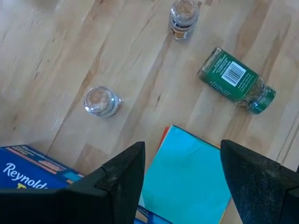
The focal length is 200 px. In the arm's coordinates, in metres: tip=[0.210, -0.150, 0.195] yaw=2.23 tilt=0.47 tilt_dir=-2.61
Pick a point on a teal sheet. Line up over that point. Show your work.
Teal sheet: at (185, 162)
Where the gripper would land: (161, 141)
Gap right in the image ≈ 0.035 m
Gap up in the image ≈ -0.030 m
Image right, in the arm's axes = (cos(yaw), sin(yaw)) = (cos(2.23), sin(2.23)) = (-0.612, 0.790)
Image up, in the arm's axes = (-sin(yaw), cos(yaw)) = (-0.790, -0.612)
Move = gap right × image right + gap up × image up = 0.035 × (-0.612, 0.790) + (-0.030) × (-0.790, -0.612) = (0.002, 0.046) m
New position = tip + move = (0.210, -0.150) + (0.002, 0.046) = (0.212, -0.104) m
Distance to move = √(0.002² + 0.046²) = 0.046 m
Lined up to begin with (within 0.02 m)? 0.046 ≥ 0.02, so no
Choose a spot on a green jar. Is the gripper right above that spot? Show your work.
Green jar: at (236, 80)
Where the gripper would land: (161, 141)
Gap right in the image ≈ 0.103 m
Gap up in the image ≈ 0.085 m
Image right, in the arm's axes = (cos(yaw), sin(yaw)) = (cos(2.23), sin(2.23)) = (-0.612, 0.790)
Image up, in the arm's axes = (-sin(yaw), cos(yaw)) = (-0.790, -0.612)
Move = gap right × image right + gap up × image up = 0.103 × (-0.612, 0.790) + 0.085 × (-0.790, -0.612) = (-0.130, 0.029) m
New position = tip + move = (0.210, -0.150) + (-0.130, 0.029) = (0.080, -0.121) m
Distance to move = √((-0.130)² + 0.029²) = 0.133 m
Lined up (within 0.02 m)? 0.133 ≥ 0.02, so no
